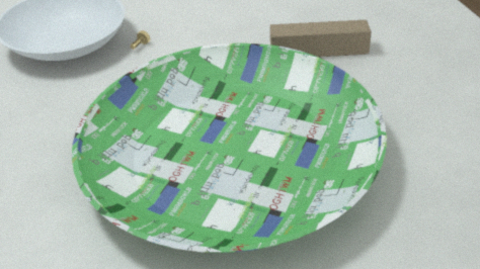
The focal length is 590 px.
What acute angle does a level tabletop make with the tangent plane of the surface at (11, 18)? 56 degrees
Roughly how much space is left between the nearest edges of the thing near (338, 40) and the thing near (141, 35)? 0.127 m
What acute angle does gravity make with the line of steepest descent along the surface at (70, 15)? 60 degrees
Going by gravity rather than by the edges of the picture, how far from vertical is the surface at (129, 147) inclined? 64 degrees
